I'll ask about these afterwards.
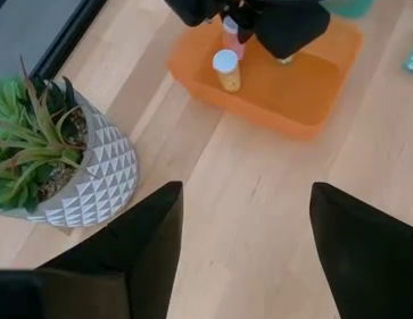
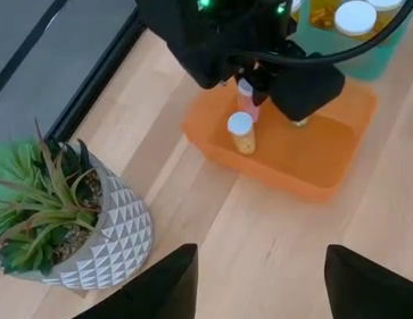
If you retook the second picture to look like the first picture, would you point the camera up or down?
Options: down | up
down
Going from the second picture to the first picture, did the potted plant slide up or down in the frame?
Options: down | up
up
